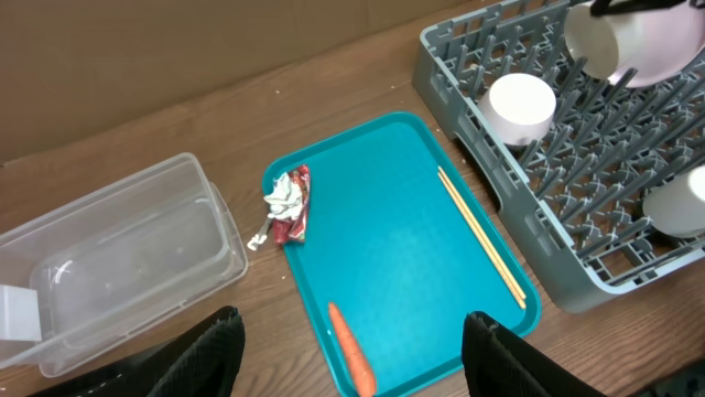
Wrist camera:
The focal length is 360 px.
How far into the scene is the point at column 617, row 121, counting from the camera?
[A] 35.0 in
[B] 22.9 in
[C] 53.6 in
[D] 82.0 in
B
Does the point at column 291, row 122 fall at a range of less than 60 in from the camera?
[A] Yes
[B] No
A
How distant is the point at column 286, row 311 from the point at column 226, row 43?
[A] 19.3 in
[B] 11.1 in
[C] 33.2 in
A
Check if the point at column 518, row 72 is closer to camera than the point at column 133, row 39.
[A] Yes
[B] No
B
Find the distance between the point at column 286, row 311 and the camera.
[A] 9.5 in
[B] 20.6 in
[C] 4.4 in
B
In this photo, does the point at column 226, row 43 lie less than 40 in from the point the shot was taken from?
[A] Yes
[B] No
A
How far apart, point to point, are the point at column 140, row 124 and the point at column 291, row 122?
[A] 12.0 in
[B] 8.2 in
A
